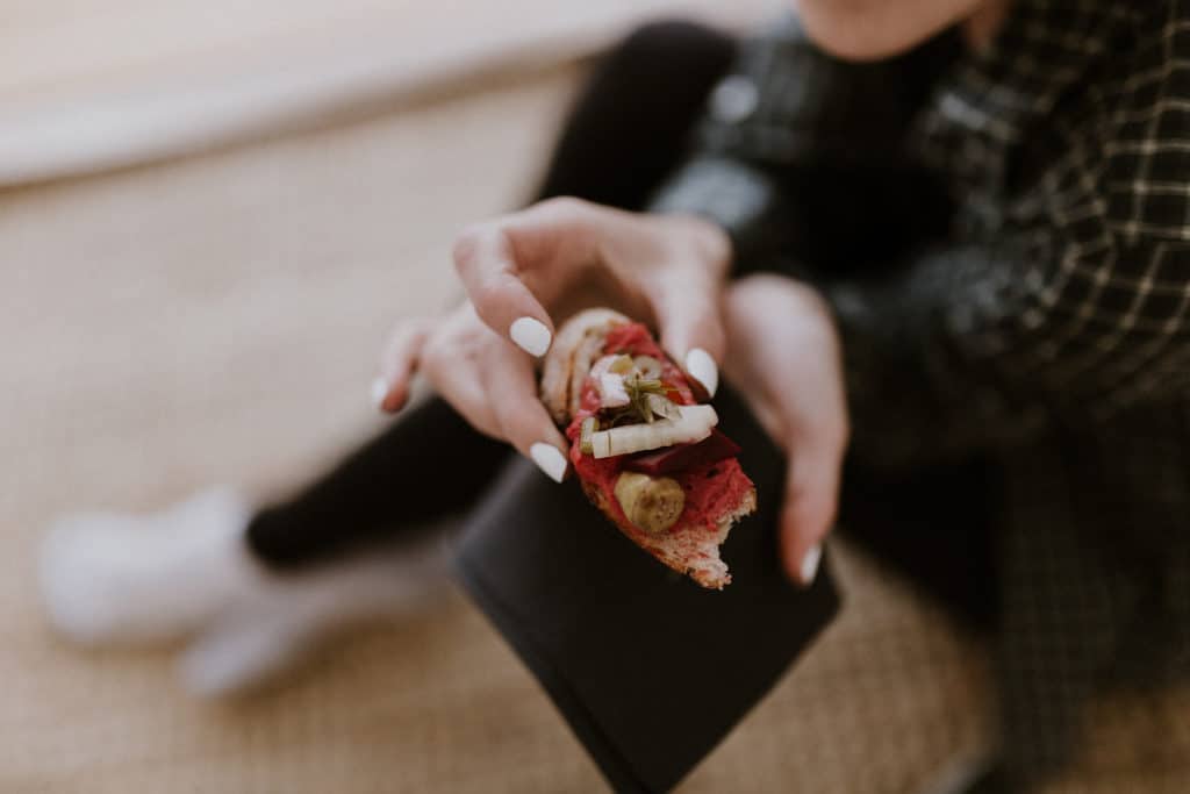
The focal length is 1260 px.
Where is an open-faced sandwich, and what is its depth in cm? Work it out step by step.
Pixel: (646, 444)
Opposite edges: (571, 320), (730, 580)
Apparent size = √((730 - 571)² + (580 - 320)²) = 305 px
Physical size ≈ 8.6 cm
Depth = focal length × physical size / apparent size = 1260 × 8.6 / 305 = 35.5 cm
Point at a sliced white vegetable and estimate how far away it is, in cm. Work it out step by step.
Pixel: (656, 433)
Opposite edges: (592, 448), (717, 417)
Apparent size = √((717 - 592)² + (448 - 417)²) = 129 px
Physical size ≈ 3.6 cm
Depth = focal length × physical size / apparent size = 1260 × 3.6 / 129 = 35.2 cm
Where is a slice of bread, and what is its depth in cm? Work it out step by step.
Pixel: (563, 408)
Opposite edges: (556, 337), (723, 587)
Apparent size = √((723 - 556)² + (587 - 337)²) = 301 px
Physical size ≈ 8.7 cm
Depth = focal length × physical size / apparent size = 1260 × 8.7 / 301 = 36.4 cm
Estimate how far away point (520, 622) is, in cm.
44.1
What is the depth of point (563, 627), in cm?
43.2
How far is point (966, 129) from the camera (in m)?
0.53
